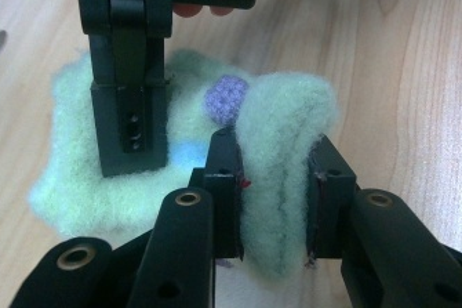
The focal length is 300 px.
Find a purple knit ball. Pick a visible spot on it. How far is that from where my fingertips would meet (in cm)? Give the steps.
Where the fingertips would meet: pixel (264, 162), depth: about 11.4 cm
Purple knit ball: pixel (225, 94), depth: about 9.3 cm
Forward = object depth - fingertip depth = 9.3 - 11.4 = -2.1 cm
Right of the fingertips: about -1.4 cm
Down from the fingertips: about -2.2 cm
Distance = sqrt(forward^2 + right^2 + down^2) = sqrt((-2.1)^2 + (-1.4)^2 + (-2.2)^2) = 3.3 cm
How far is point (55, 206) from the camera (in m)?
0.096
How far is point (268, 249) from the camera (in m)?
0.081
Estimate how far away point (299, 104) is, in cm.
8.3
